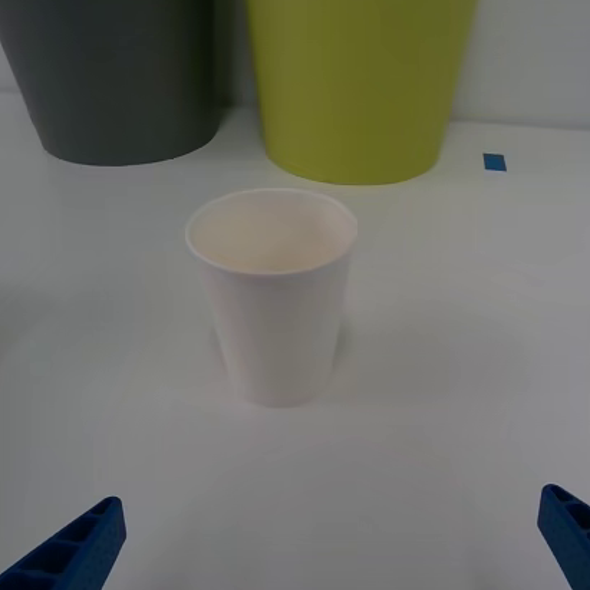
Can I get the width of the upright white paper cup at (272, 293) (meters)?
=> 0.061 m
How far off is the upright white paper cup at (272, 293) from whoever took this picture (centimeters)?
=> 21.2 cm
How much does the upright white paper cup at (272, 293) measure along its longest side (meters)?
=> 0.098 m
